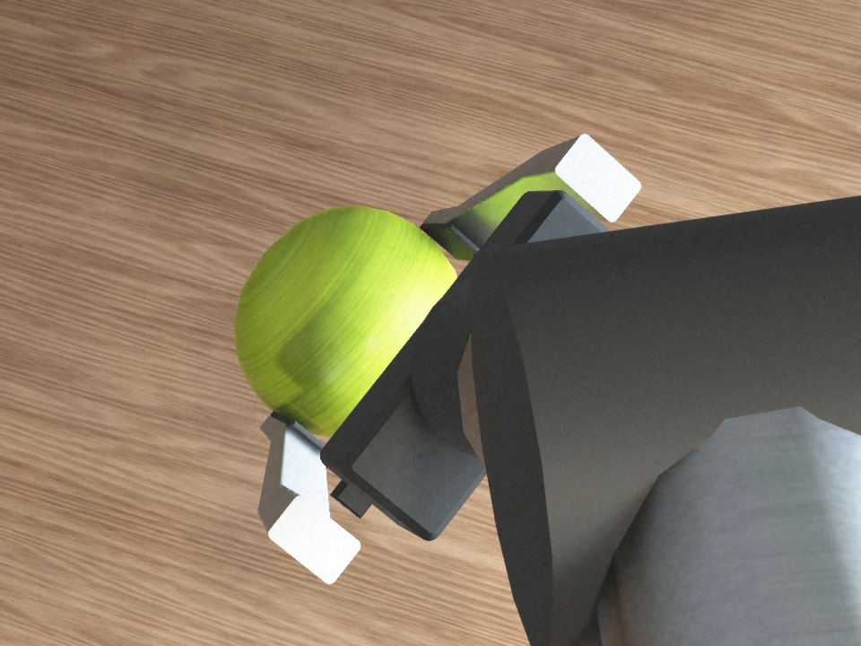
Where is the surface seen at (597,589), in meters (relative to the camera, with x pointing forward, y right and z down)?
(0.322, 0.027, 0.042)

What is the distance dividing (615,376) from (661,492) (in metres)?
0.02

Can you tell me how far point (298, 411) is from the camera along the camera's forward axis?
0.58 meters

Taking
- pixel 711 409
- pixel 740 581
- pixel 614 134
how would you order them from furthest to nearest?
pixel 614 134 → pixel 711 409 → pixel 740 581

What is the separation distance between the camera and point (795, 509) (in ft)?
0.99

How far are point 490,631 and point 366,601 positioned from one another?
0.173ft

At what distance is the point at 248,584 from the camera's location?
2.751 feet

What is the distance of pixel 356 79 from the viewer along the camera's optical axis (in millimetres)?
1033

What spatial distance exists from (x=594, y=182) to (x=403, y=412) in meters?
0.09

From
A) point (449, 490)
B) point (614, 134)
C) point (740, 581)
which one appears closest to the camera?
point (740, 581)

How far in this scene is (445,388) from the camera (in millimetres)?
440

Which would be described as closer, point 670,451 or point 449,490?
point 670,451

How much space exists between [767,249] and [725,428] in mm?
34

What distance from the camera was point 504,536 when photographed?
14.57 inches

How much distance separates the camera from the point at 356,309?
561 millimetres

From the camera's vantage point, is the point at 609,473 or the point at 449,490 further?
the point at 449,490

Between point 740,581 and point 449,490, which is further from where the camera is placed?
point 449,490

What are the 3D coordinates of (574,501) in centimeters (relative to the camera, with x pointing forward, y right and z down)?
(31.5, 2.2, 2.8)

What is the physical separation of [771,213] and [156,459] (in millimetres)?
570

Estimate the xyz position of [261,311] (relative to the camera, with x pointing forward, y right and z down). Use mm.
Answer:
(571, -48, -3)

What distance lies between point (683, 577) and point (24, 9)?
32.88 inches

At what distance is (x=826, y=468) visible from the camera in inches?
12.19

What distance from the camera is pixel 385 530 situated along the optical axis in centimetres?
85.5
